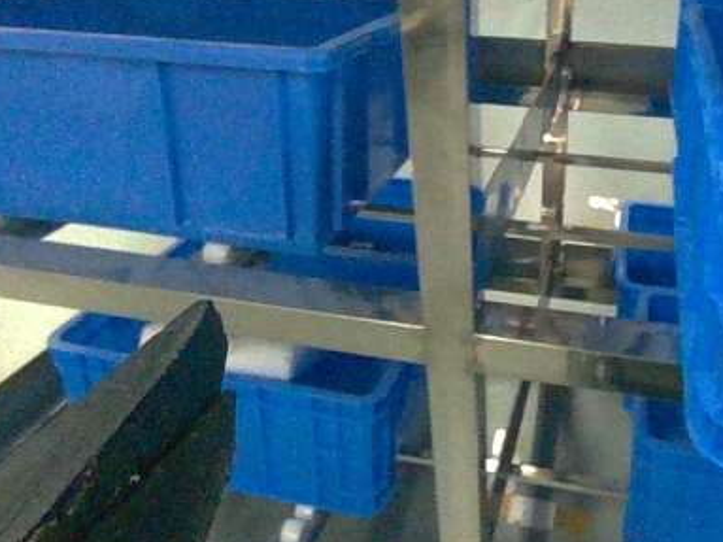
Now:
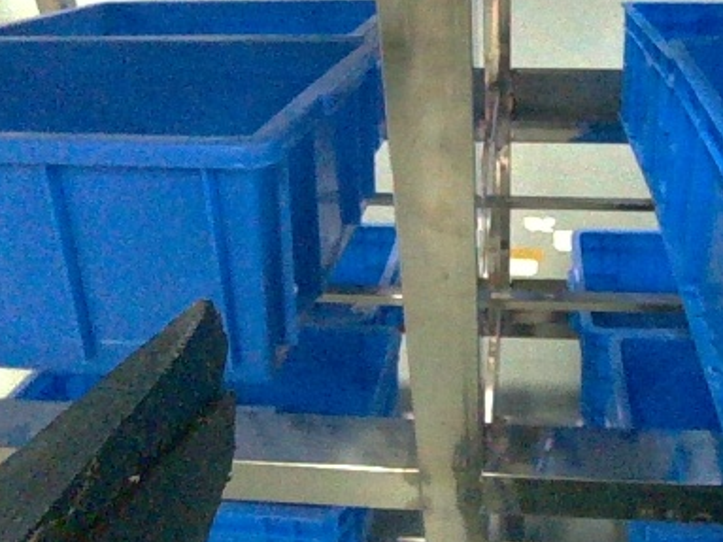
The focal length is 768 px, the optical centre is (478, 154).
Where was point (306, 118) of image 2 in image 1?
[361, 42]
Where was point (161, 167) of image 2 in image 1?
[241, 67]
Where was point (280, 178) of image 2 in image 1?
[335, 85]
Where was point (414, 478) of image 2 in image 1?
[420, 333]
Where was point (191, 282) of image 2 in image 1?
[259, 164]
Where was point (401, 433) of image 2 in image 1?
[414, 300]
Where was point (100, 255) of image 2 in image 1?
[192, 139]
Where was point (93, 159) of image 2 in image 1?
[191, 58]
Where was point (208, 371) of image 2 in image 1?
on the gripper
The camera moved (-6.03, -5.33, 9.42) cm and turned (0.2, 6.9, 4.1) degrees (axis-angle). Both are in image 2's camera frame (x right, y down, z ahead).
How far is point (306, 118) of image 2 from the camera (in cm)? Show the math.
In image 1: (361, 42)
Lens distortion: small
Without the rotation = (361, 42) rotated by (-0.2, -6.9, -4.1) degrees = (256, 54)
Disparity in y = 54 - 118 = -64 px
Pixels from centre = 54 - 154 = -100 px
Depth = (focal length * move down - pixels from centre * move ahead) / disparity = (768 * (-5.33) - (-100) * 9.42) / (-64) = (-4093.44 - (-942)) / (-64) = -3151.44 / (-64) = 49.2 cm
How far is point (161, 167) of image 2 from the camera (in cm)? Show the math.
In image 1: (241, 67)
Lens distortion: small
Without the rotation = (241, 67) rotated by (-0.2, -6.9, -4.1) degrees = (130, 87)
Disparity in y = 87 - 167 = -80 px
Pixels from centre = 87 - 154 = -67 px
Depth = (focal length * move down - pixels from centre * move ahead) / disparity = (768 * (-5.33) - (-67) * 9.42) / (-80) = (-4093.44 - (-631.14)) / (-80) = -3462.3 / (-80) = 43.3 cm
